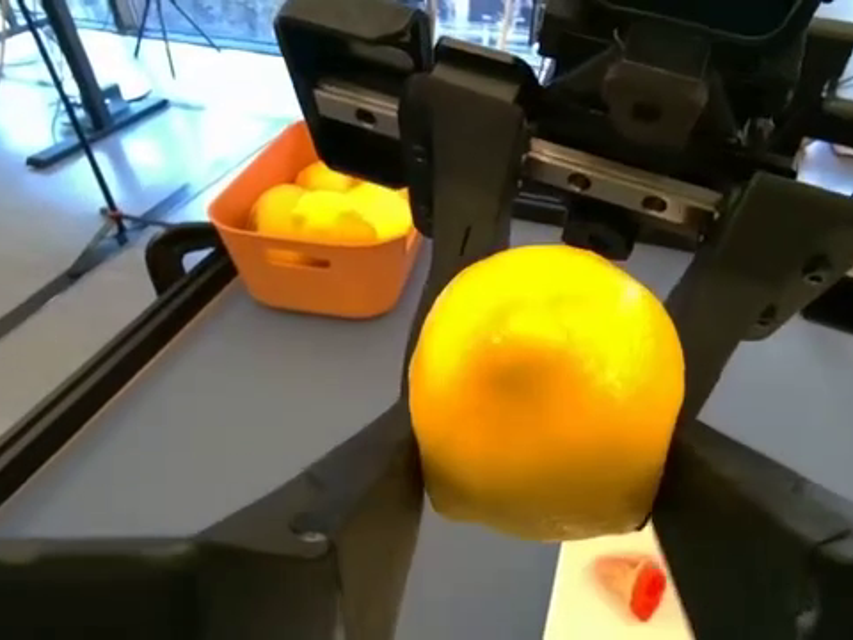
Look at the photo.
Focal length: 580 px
Question: What does the yellow fruit at (546, 397) measure across in centimetres? Roughly is fine. Tell me briefly.
Answer: Approximately 4 cm.

Question: The yellow fruit at (546, 397) and the orange basket: which is further from the camera? Tell me briefly.
Answer: The orange basket is further.

